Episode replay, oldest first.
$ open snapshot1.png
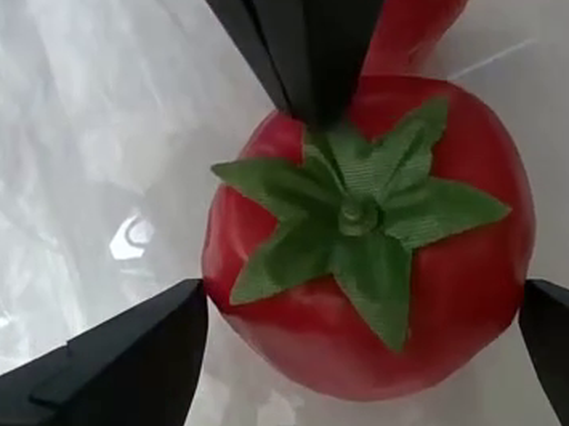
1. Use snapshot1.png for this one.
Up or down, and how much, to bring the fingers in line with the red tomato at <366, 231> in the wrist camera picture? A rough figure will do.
up: 24 mm
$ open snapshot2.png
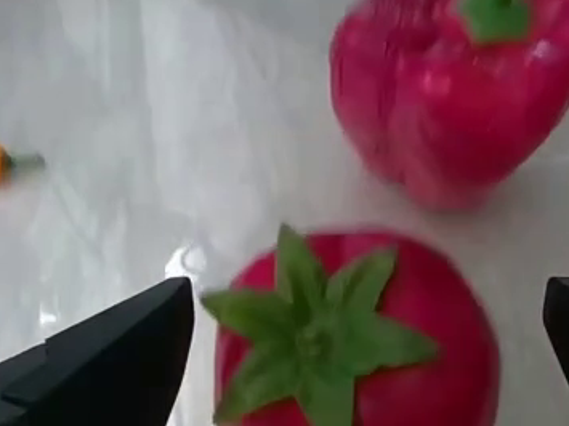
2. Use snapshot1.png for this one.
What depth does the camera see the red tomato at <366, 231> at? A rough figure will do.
approx. 86 mm
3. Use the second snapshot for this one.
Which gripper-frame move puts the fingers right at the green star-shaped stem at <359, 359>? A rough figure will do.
left: 3 mm; down: 2 mm; back: 15 mm
